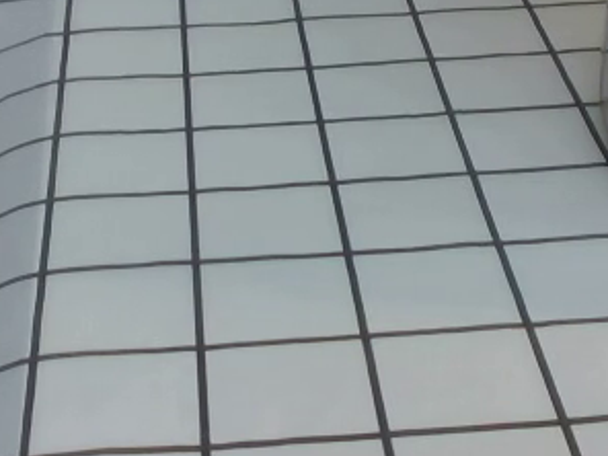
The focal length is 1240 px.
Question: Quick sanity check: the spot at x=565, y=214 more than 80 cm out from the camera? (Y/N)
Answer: N.

